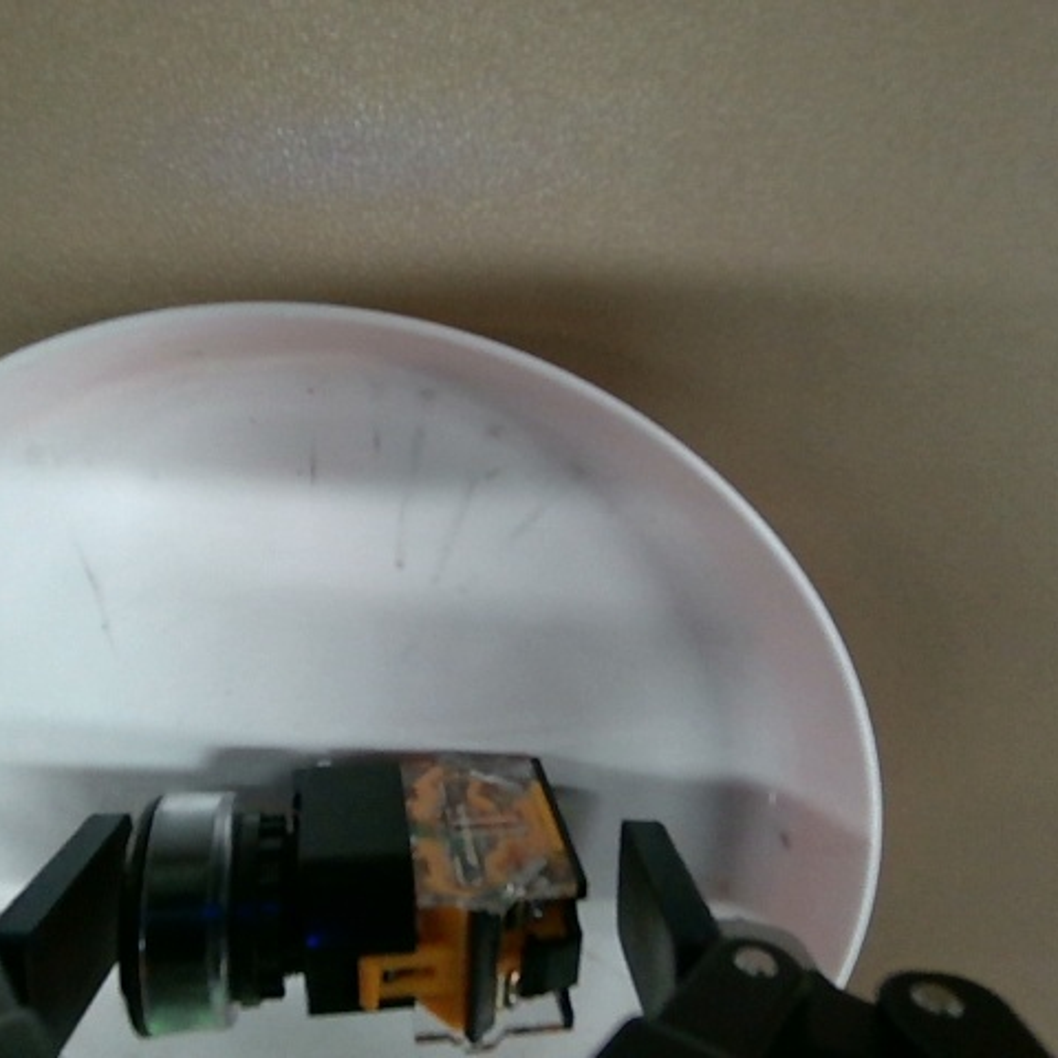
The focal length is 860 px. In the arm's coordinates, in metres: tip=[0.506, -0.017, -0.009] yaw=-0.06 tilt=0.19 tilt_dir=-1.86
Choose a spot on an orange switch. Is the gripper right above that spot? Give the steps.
Orange switch: at (393, 893)
Where the gripper would land: (385, 843)
Error right in the picture: about 0.005 m
Error up in the picture: about 0.020 m, ignoring height (the point only appears below the landing spot because of the viewpoint)
Picture right, in the arm's axes = (cos(yaw), sin(yaw)) = (cos(-0.06), sin(-0.06)) = (0.998, -0.060)
Picture up, in the arm's axes = (-sin(yaw), cos(yaw)) = (0.060, 0.998)
Move = error right * picture right + error up * picture up = 0.005 * (0.998, -0.060) + 0.020 * (0.060, 0.998) = (0.006, 0.020) m
New position = tip + move = (0.506, -0.017) + (0.006, 0.020) = (0.512, 0.003) m
Distance to move = sqrt(0.006^2 + 0.020^2) = 0.021 m
Lined up (within 0.02 m)? 0.021 >= 0.02, so no
